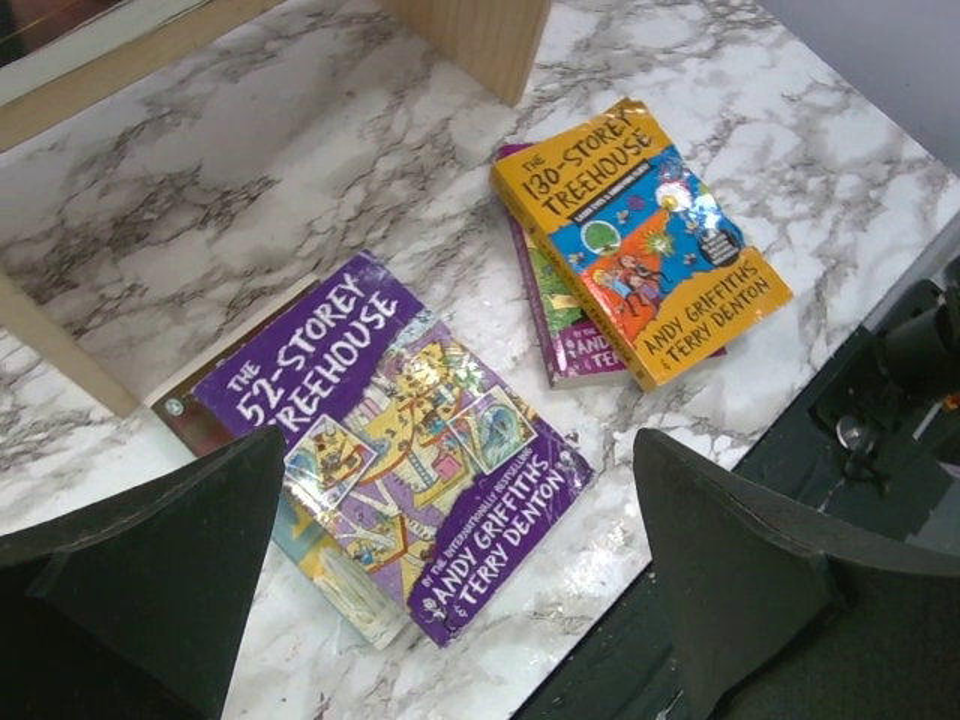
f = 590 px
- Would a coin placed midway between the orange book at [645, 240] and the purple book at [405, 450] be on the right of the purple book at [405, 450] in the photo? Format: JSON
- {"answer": "yes"}
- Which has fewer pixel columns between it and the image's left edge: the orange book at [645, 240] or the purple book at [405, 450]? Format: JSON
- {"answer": "the purple book"}
